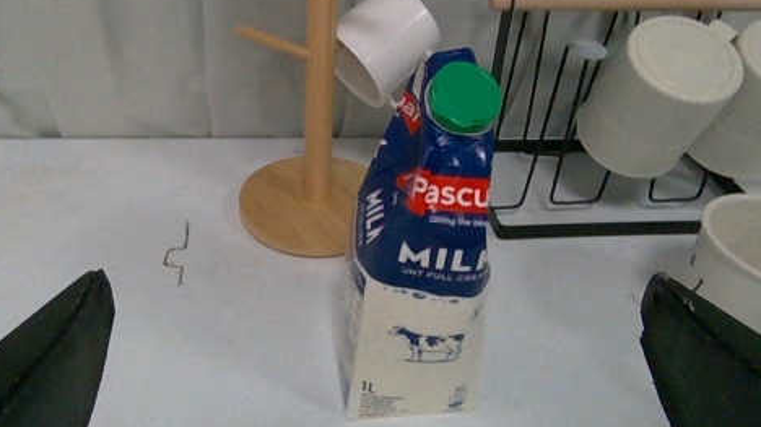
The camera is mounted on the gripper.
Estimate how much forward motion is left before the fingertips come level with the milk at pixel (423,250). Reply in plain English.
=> 0.148m in the pointing direction.
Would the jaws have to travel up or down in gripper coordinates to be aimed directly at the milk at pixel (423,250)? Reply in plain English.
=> It's down in the gripper's frame.
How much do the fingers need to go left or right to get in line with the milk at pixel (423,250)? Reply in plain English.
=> From here, 0.044m to the right.
